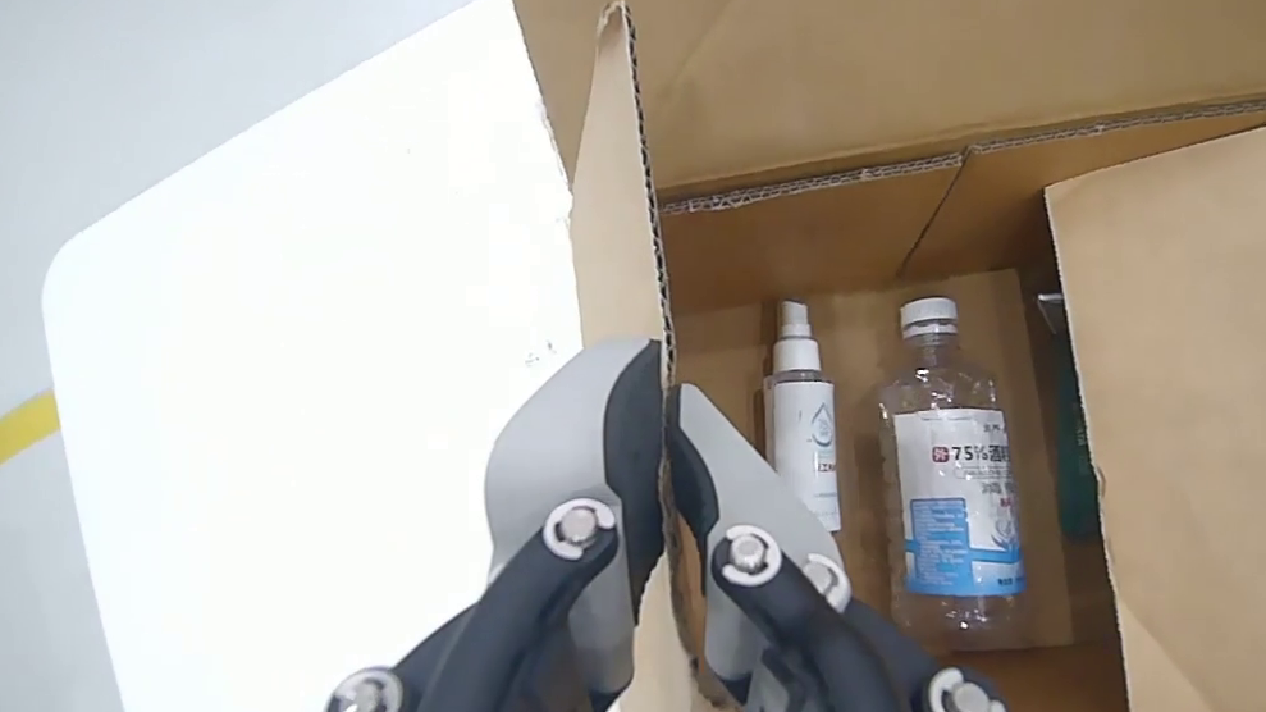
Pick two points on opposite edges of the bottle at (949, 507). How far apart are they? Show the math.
Actual span ≈ 17.1 cm
Edge pixels: (929, 299), (964, 649)
Span in the image = sqrt((964 - 929)^2 + (649 - 299)^2) = 352 px
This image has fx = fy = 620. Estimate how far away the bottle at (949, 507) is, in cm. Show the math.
Depth = focal length * actual span / span in the image = 620 * 17.1 / 352 = 30.1 cm
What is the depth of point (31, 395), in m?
1.22
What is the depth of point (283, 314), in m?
0.45
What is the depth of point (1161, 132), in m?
0.21
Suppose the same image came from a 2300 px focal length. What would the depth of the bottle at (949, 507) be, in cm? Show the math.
Depth = focal length * actual span / span in the image = 2300 * 17.1 / 352 = 111.7 cm
